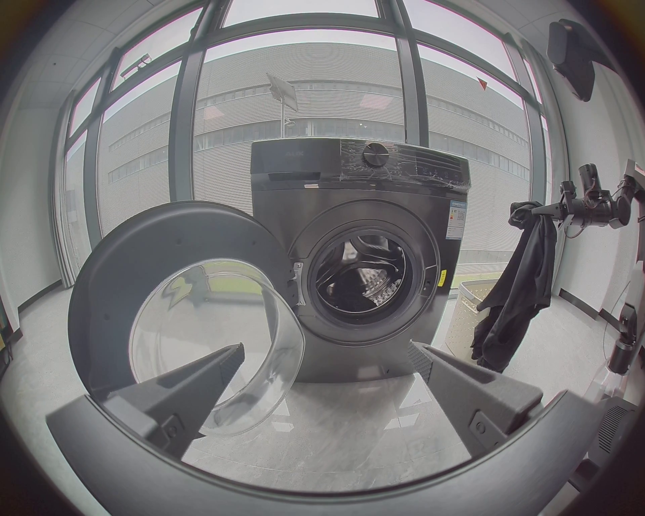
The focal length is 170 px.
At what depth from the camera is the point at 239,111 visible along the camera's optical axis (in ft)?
2.80

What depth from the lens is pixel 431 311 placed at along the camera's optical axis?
1.674 ft

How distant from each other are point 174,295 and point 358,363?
0.61 m

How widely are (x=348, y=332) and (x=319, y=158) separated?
1.656 feet

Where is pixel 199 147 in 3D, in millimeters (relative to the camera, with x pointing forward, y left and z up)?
(911, 836, 752)

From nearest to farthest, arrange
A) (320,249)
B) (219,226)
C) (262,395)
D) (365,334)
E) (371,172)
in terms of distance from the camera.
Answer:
(219,226), (262,395), (371,172), (320,249), (365,334)

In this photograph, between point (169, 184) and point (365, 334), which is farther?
point (169, 184)

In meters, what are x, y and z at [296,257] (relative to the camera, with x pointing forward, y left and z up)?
(0.455, 0.067, 0.001)

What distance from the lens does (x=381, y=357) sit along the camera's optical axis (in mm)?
569

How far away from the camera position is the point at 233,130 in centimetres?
89.4

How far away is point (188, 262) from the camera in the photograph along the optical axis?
0.20 meters

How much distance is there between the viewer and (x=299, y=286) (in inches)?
18.94

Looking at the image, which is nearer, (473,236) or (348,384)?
(348,384)

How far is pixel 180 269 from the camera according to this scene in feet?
0.63

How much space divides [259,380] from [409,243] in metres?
0.50

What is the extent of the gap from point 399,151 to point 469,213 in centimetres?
116.0

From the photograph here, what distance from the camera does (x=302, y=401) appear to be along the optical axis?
54.6cm

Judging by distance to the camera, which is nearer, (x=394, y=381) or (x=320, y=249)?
(x=320, y=249)

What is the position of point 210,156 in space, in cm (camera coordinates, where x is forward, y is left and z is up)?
(93.7, 73.6, 67.0)

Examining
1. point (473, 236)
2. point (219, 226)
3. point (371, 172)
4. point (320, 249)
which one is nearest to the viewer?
point (219, 226)

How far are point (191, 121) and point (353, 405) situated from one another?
182.1 centimetres

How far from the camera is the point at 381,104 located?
2.778 ft

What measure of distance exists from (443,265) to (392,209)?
0.24 meters
